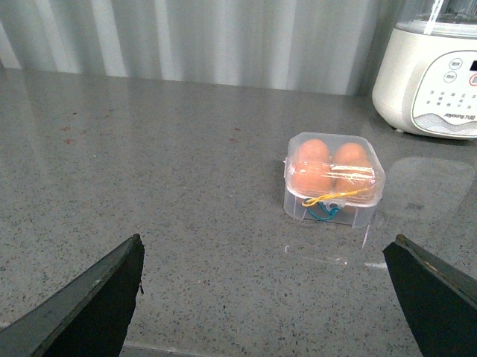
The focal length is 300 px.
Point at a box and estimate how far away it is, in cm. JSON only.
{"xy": [335, 176], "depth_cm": 29.4}
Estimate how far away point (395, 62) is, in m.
0.516
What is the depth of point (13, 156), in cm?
41.0
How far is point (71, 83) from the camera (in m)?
0.722
